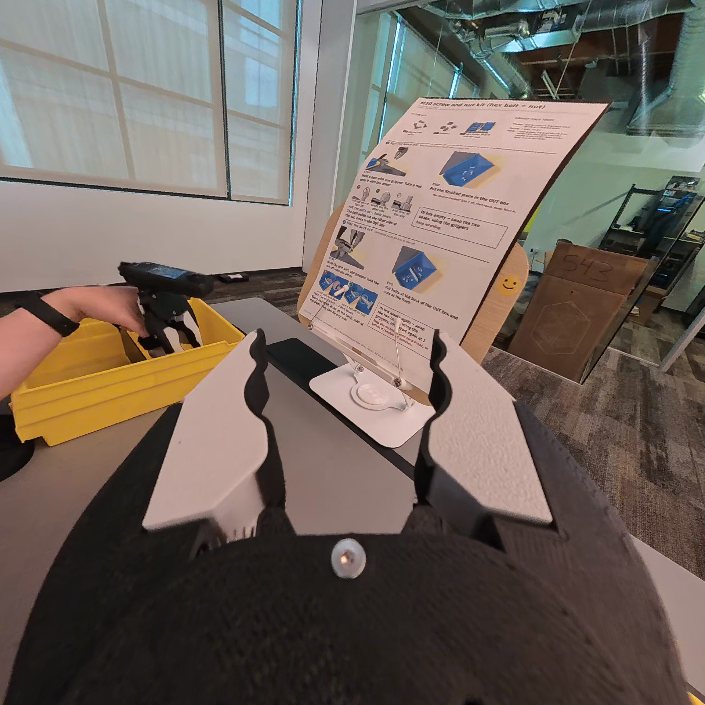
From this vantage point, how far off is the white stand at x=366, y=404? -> 0.563m, roughly.
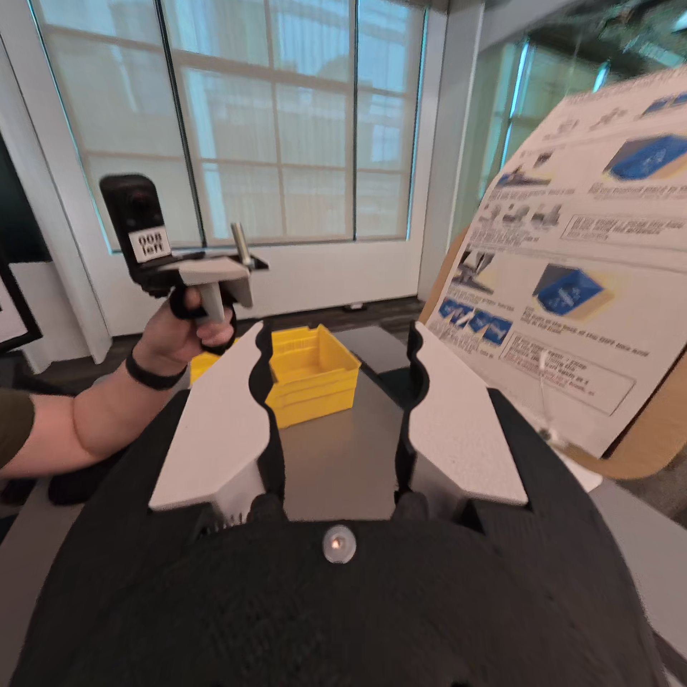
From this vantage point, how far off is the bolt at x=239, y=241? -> 0.234m, roughly.
